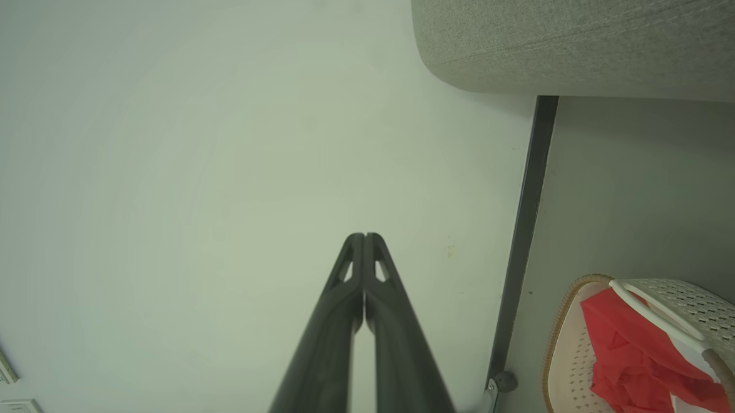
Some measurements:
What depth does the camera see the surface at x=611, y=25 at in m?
0.162 m
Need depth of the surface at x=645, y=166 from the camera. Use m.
0.460 m
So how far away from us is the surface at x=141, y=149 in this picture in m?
0.557 m
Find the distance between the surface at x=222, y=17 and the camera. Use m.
0.508 m
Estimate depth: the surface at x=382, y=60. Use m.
0.568 m
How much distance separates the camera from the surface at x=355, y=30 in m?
0.545 m
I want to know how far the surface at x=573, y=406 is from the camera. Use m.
0.477 m
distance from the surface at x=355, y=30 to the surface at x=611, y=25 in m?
0.456 m
